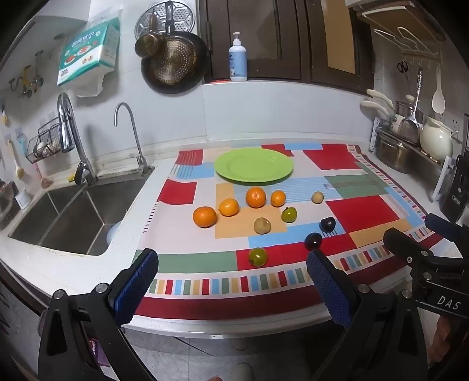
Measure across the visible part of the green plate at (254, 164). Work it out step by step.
Physical size ≈ 21.9 cm
Opposite edges: (214, 165), (293, 165)
Size in pixels = 293 - 214 = 79 px
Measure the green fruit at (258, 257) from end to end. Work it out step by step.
Physical size ≈ 2.8 cm
Opposite edges: (248, 257), (268, 257)
Size in pixels = 268 - 248 = 20 px
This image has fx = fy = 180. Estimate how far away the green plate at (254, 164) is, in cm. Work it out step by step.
Depth = focal length × physical size / size in pixels = 180 × 21.9 / 79 = 49.9 cm
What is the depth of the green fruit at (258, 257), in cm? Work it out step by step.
Depth = focal length × physical size / size in pixels = 180 × 2.8 / 20 = 25.2 cm
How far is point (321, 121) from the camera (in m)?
0.578
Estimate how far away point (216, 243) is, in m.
0.288
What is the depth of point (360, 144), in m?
0.610
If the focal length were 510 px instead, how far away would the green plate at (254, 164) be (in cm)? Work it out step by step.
Depth = focal length × physical size / size in pixels = 510 × 21.9 / 79 = 141.4 cm
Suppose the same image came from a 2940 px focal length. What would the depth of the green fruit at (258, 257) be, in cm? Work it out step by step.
Depth = focal length × physical size / size in pixels = 2940 × 2.8 / 20 = 411.6 cm
